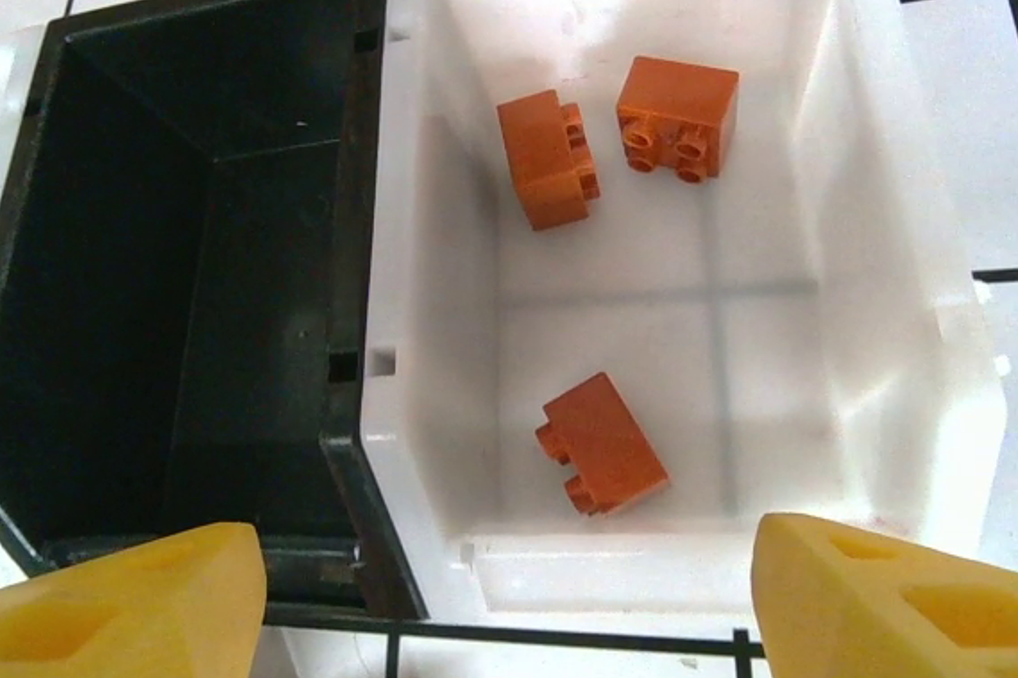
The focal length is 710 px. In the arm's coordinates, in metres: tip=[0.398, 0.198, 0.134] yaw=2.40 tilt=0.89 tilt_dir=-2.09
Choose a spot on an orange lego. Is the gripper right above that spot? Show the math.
Orange lego: pixel (589, 432)
Spot straight below the gripper: (594, 572)
Offset right in the picture ~ 0.000 m
Offset up in the picture ~ 0.034 m
Picture right, in the arm's axes = (cos(yaw), sin(yaw)) = (cos(2.40), sin(2.40)) = (-0.737, 0.675)
Picture up, in the arm's axes = (-sin(yaw), cos(yaw)) = (-0.675, -0.737)
Move = offset right * picture right + offset up * picture up = 0.000 * (-0.737, 0.675) + 0.034 * (-0.675, -0.737) = (-0.023, -0.025) m
Goal = tip + move = (0.398, 0.198) + (-0.023, -0.025) = (0.375, 0.173) m
Distance to move = sqrt((-0.023)**2 + (-0.025)**2) = 0.034 m
Lined up (within 0.02 m)? 0.034 >= 0.02, so no
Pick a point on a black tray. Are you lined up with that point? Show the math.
Black tray: pixel (160, 369)
Spot straight below the gripper: (594, 572)
Offset right in the picture ~ -0.147 m
Offset up in the picture ~ 0.069 m
Picture right, in the arm's axes = (cos(yaw), sin(yaw)) = (cos(2.40), sin(2.40)) = (-0.737, 0.675)
Picture up, in the arm's axes = (-sin(yaw), cos(yaw)) = (-0.675, -0.737)
Move = offset right * picture right + offset up * picture up = -0.147 * (-0.737, 0.675) + 0.069 * (-0.675, -0.737) = (0.062, -0.150) m
Goal = tip + move = (0.398, 0.198) + (0.062, -0.150) = (0.460, 0.048) m
Distance to move = sqrt(0.062**2 + (-0.150)**2) = 0.162 m
Lined up (within 0.02 m)? 0.162 >= 0.02, so no
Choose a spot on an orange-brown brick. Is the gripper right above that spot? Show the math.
Orange-brown brick: pixel (546, 145)
Spot straight below the gripper: (594, 572)
Offset right in the picture ~ -0.006 m
Offset up in the picture ~ 0.121 m
Picture right, in the arm's axes = (cos(yaw), sin(yaw)) = (cos(2.40), sin(2.40)) = (-0.737, 0.675)
Picture up, in the arm's axes = (-sin(yaw), cos(yaw)) = (-0.675, -0.737)
Move = offset right * picture right + offset up * picture up = -0.006 * (-0.737, 0.675) + 0.121 * (-0.675, -0.737) = (-0.077, -0.093) m
Goal = tip + move = (0.398, 0.198) + (-0.077, -0.093) = (0.321, 0.105) m
Distance to move = sqrt((-0.077)**2 + (-0.093)**2) = 0.121 m
Lined up (within 0.02 m)? 0.121 >= 0.02, so no
